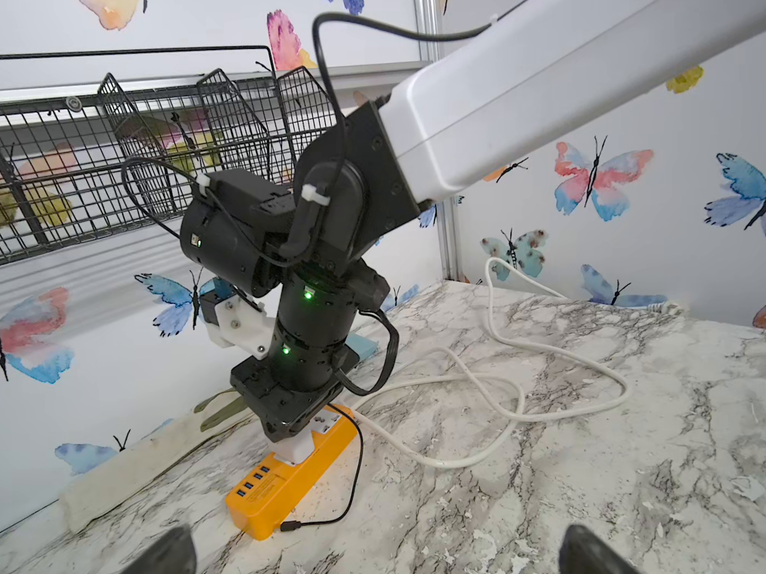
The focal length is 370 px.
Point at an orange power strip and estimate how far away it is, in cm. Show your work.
Location: (263, 499)
Edges: (271, 453), (309, 489)
Size in the image = √((309 - 271)² + (489 - 453)²) = 52 px
True size ≈ 5.4 cm
Distance from the camera = focal length × true size / size in the image = 370 × 5.4 / 52 = 38.4 cm
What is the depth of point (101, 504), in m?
0.413
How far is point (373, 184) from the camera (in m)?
0.179
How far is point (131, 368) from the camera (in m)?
0.514
